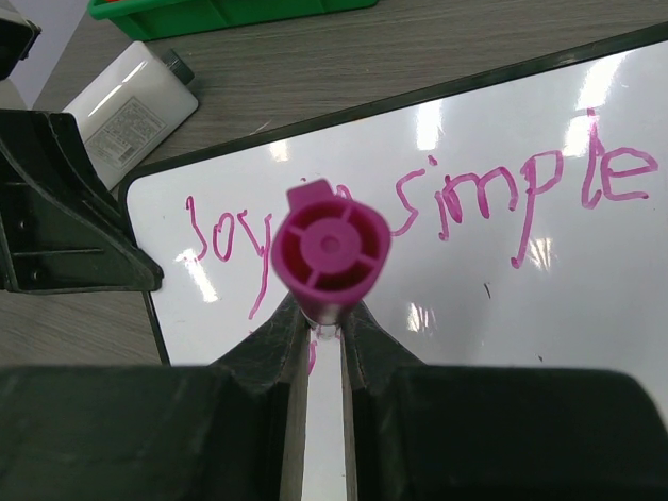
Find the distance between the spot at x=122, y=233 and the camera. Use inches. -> Roughly 9.3 inches.
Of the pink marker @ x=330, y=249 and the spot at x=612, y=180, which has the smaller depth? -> Looks like the pink marker @ x=330, y=249.
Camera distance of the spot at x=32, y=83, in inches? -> Roughly 24.0 inches.
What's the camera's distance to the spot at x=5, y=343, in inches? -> Somewhere near 17.0 inches.
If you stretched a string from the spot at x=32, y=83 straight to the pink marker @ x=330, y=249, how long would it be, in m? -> My estimate is 0.750 meters.
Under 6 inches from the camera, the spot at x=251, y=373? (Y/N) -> Y.
